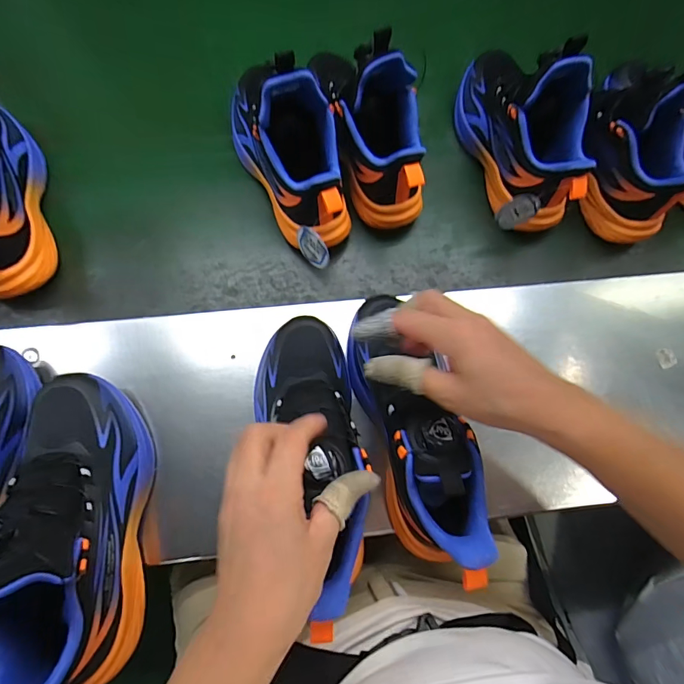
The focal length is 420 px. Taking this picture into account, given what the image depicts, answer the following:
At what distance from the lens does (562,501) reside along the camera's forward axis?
416 mm

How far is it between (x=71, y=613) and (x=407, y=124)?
0.510 metres

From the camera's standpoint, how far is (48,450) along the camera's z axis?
33.3cm

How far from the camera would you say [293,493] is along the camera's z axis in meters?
0.240

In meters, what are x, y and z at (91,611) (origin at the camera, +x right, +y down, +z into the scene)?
(-0.178, 0.192, 0.296)

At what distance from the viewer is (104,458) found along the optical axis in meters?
0.346

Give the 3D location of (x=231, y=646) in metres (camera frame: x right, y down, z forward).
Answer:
(-0.055, 0.151, 0.206)

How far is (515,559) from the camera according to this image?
1.388 feet

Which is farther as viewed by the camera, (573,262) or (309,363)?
(573,262)

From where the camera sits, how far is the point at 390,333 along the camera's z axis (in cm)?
30.4

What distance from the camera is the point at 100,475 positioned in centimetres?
33.5

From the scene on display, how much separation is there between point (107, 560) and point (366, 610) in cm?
20.8

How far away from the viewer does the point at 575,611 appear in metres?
0.889

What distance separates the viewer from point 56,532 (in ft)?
0.902

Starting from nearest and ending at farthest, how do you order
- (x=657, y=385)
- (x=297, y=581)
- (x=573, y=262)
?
(x=297, y=581) → (x=657, y=385) → (x=573, y=262)

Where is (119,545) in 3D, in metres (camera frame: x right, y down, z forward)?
(-0.181, 0.165, 0.337)

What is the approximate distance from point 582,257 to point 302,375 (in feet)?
1.300

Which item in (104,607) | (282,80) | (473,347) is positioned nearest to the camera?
(473,347)

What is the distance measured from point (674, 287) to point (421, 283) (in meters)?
0.288

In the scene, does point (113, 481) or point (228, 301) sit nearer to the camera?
point (113, 481)

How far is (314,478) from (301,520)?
4.7 centimetres

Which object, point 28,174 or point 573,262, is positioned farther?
point 573,262

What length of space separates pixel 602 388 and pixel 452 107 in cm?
40.0
